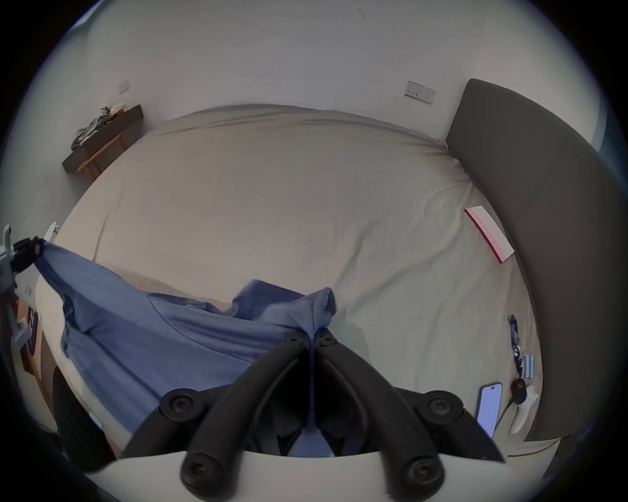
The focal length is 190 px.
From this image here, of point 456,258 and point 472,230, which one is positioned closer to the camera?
point 456,258

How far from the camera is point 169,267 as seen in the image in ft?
0.94

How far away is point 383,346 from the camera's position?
0.25 m

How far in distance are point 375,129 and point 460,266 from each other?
74.2cm

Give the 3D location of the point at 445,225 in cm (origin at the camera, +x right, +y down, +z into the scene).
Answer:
(34.7, -6.8, 40.9)

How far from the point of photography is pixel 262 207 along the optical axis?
38.5 cm

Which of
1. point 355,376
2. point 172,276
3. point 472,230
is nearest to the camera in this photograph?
point 355,376

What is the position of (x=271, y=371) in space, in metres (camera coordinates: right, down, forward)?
(-0.018, 0.050, 0.066)

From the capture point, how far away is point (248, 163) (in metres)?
0.48

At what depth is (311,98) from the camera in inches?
32.57

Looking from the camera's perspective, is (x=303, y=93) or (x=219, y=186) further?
(x=303, y=93)

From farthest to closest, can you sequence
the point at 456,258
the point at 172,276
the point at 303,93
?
the point at 303,93 → the point at 456,258 → the point at 172,276

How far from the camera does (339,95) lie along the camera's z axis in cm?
79.6

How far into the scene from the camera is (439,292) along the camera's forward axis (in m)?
0.30

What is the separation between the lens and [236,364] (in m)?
0.20

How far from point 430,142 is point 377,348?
108.5 centimetres

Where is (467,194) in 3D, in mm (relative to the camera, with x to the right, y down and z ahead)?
(586, -218, 529)

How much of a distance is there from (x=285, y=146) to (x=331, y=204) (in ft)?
1.04

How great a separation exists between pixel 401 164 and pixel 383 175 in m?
0.14

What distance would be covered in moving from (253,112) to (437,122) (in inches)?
42.23

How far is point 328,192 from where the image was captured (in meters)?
0.43

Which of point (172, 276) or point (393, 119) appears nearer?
point (172, 276)

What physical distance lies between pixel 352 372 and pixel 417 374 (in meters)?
0.26
